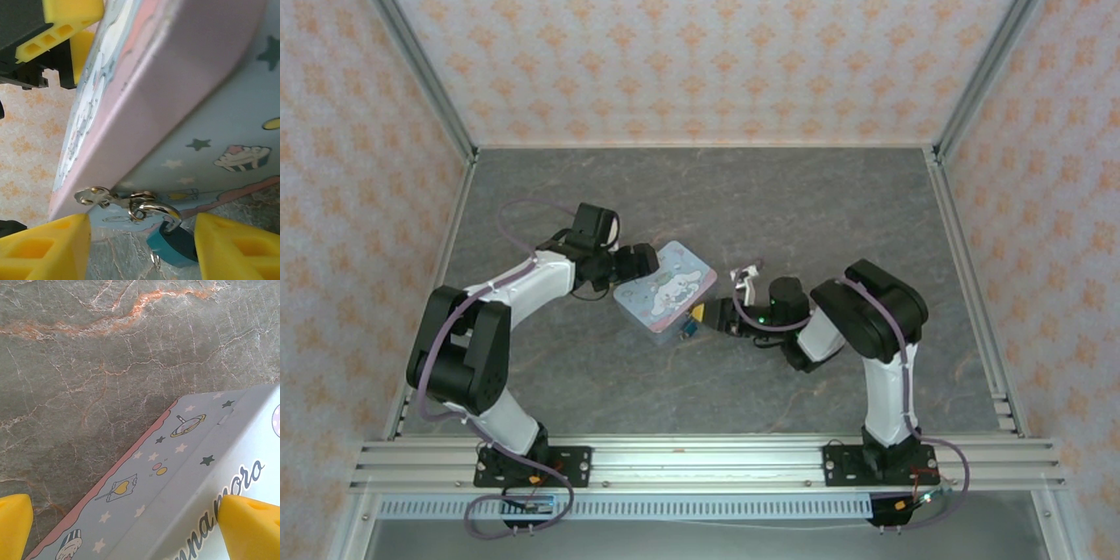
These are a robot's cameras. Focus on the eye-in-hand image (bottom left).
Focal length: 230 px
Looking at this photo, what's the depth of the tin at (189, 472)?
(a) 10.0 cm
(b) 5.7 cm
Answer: a
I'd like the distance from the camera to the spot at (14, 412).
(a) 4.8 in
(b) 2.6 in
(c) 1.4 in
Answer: a
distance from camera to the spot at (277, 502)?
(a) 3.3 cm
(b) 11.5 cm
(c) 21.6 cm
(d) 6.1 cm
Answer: b
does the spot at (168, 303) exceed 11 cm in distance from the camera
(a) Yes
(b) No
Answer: a
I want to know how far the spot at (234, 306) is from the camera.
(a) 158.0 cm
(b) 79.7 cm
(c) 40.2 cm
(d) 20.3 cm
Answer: d
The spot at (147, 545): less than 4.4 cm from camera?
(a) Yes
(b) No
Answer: b
